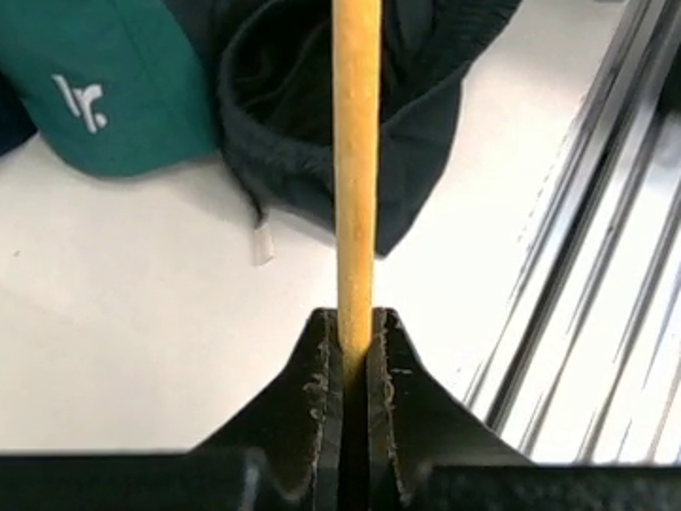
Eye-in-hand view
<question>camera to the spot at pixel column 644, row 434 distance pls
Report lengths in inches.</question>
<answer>15.1 inches</answer>
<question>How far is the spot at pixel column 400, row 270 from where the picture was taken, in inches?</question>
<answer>15.9 inches</answer>
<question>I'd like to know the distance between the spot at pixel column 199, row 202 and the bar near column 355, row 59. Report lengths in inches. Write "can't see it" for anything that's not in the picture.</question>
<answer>12.6 inches</answer>
